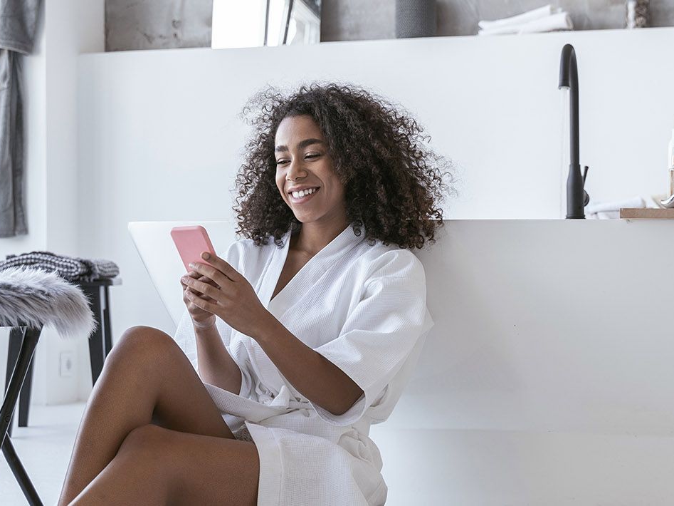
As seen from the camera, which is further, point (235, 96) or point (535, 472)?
point (235, 96)

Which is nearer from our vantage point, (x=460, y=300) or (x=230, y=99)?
(x=460, y=300)

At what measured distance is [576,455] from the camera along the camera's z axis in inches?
69.0

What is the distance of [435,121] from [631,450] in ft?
5.59

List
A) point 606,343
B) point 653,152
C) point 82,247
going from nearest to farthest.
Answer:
point 606,343 < point 653,152 < point 82,247

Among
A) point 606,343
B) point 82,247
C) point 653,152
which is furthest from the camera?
point 82,247

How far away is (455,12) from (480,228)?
1.88 m

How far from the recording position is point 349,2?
3.50 m

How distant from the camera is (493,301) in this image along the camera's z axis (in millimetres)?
1685

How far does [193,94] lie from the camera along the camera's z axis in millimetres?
3466

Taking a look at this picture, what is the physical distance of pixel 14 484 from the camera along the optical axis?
218 centimetres

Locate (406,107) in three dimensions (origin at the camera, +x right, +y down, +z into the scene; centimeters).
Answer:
(24, -50, 325)

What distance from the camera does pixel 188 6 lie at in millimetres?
3674

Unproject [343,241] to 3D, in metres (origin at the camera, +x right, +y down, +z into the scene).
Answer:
(0.01, -0.02, 1.51)

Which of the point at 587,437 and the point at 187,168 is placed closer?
the point at 587,437

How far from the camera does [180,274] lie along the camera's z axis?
77.2 inches

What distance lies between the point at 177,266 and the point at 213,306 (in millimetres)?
704

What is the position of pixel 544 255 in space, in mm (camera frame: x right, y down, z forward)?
(369, 4, 1678)

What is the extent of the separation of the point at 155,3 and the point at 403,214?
249cm

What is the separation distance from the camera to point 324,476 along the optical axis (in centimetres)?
127

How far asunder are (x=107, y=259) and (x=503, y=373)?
72.5 inches

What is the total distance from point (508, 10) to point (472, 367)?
1.96 meters

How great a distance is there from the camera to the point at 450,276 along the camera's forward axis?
5.52ft
